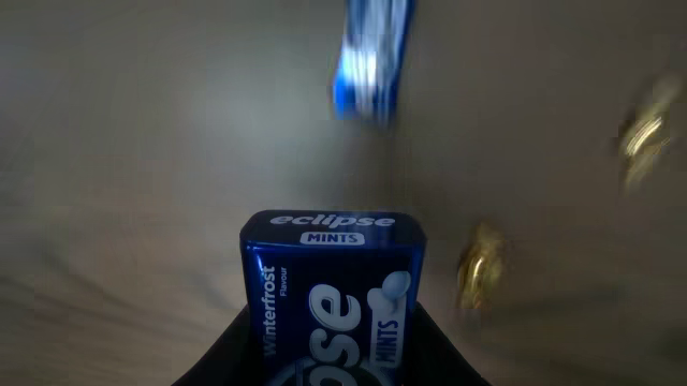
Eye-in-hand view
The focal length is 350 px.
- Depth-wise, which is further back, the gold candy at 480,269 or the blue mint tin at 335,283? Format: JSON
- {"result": "gold candy"}
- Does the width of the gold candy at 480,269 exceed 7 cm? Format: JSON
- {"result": false}
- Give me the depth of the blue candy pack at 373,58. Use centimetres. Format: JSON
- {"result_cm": 22.1}
